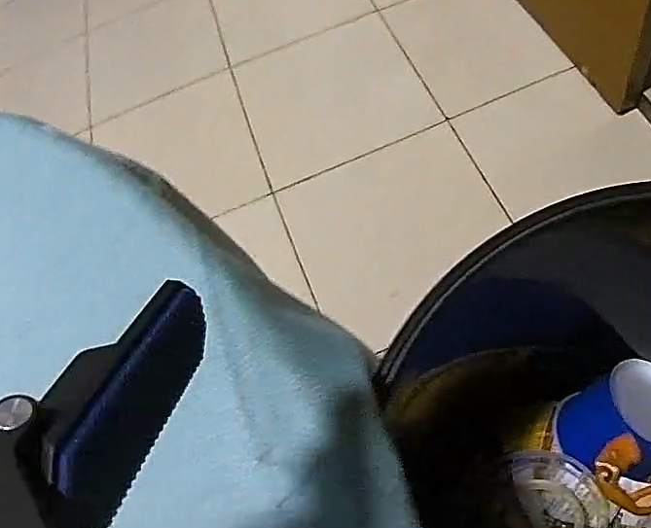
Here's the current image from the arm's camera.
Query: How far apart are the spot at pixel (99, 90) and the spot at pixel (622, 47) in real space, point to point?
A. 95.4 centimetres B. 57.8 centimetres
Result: A
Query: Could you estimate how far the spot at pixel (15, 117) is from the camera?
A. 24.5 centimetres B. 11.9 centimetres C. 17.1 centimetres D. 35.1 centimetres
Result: A
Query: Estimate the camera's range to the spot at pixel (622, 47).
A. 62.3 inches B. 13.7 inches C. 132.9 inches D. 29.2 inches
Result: D
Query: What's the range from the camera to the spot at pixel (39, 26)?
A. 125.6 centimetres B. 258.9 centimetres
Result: A
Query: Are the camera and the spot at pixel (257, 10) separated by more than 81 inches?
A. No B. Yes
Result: A
